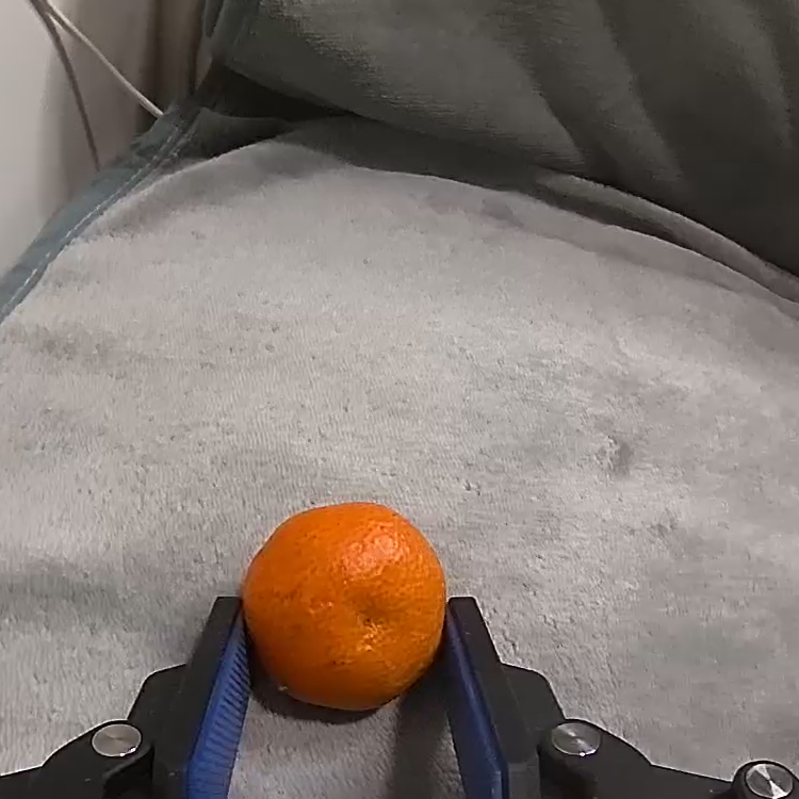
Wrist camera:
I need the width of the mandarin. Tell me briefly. The mandarin is approximately 3.5 cm in width.
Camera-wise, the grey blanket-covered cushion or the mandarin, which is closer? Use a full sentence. For the grey blanket-covered cushion versus the mandarin, closer to the camera is the mandarin.
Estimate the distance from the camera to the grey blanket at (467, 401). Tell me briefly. The depth of the grey blanket is 17.0 cm.
